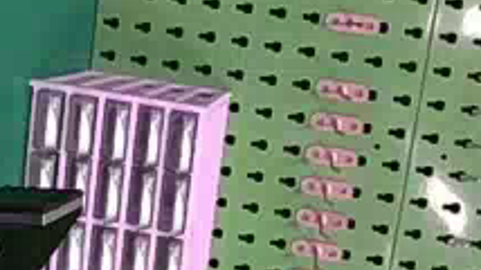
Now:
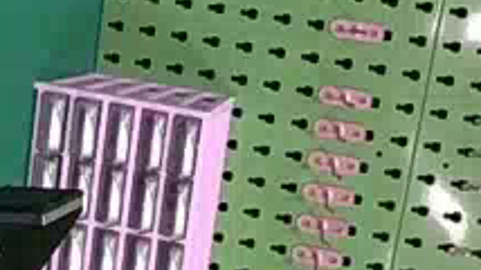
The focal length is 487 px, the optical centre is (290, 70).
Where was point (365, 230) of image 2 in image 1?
[364, 223]
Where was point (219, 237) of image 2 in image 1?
[218, 232]
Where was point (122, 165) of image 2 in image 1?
[120, 161]
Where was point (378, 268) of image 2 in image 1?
[378, 261]
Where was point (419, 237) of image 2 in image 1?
[418, 228]
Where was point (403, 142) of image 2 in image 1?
[401, 134]
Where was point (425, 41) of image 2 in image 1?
[421, 32]
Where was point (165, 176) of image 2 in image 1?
[162, 172]
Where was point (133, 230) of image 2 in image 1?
[132, 226]
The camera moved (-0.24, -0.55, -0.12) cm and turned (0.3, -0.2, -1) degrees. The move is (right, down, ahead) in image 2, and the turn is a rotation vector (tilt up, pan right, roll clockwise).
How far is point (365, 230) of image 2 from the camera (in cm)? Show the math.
In image 1: (364, 223)
Lens distortion: small
Corrected for the turn = (364, 223) rotated by (-0.3, 0.2, 1) degrees = (363, 227)
Disparity in y = 227 - 230 = -3 px, too small to triangulate
Depth ~ 73.5 cm
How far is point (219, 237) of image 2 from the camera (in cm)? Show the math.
In image 1: (218, 232)
Lens distortion: small
Corrected for the turn = (218, 232) rotated by (-0.3, 0.2, 1) degrees = (217, 233)
Disparity in y = 233 - 237 = -4 px, too small to triangulate
Depth ~ 77.3 cm
